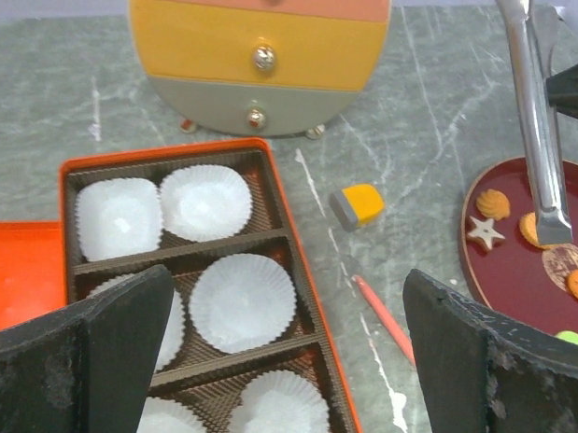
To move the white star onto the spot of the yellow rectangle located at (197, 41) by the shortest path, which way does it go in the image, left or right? Left.
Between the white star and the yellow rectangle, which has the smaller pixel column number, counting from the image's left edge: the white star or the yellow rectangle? The yellow rectangle.
